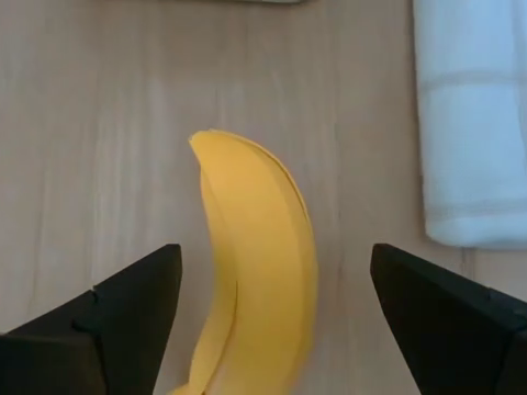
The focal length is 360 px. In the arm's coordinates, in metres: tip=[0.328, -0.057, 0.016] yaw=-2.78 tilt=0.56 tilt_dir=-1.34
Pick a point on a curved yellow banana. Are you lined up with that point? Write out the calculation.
Curved yellow banana: pixel (261, 263)
Going straight down, the gripper lands at: (280, 262)
Error right in the picture: about -0.005 m
Error up in the picture: about 0.000 m
Picture right, in the arm's axes = (cos(yaw), sin(yaw)) = (cos(-2.78), sin(-2.78)) = (-0.935, -0.354)
Picture up, in the arm's axes = (-sin(yaw), cos(yaw)) = (0.354, -0.935)
Move = error right * picture right + error up * picture up = -0.005 * (-0.935, -0.354) + 0.000 * (0.354, -0.935) = (0.005, 0.002) m
New position = tip + move = (0.328, -0.057) + (0.005, 0.002) = (0.333, -0.055) m
Distance to move = sqrt(0.005^2 + 0.002^2) = 0.005 m
Lined up (within 0.02 m)? 0.005 < 0.02, so yes
